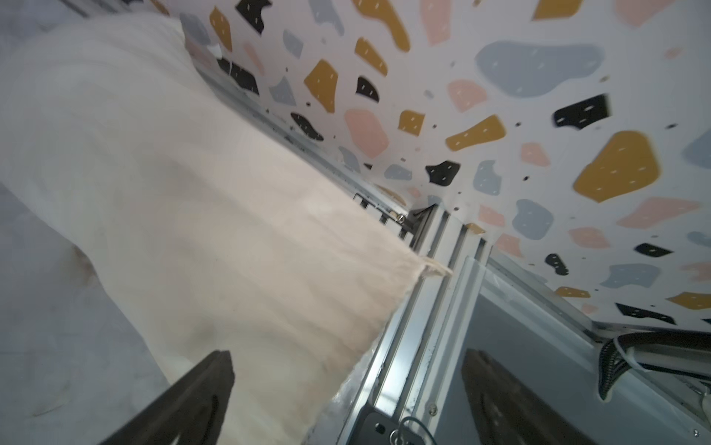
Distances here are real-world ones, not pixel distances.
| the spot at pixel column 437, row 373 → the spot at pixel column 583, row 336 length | 231 millimeters |
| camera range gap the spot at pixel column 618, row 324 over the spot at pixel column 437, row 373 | 48 millimeters |
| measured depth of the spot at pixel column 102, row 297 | 200 millimeters |
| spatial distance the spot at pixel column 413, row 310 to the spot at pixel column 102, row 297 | 281 millimeters |
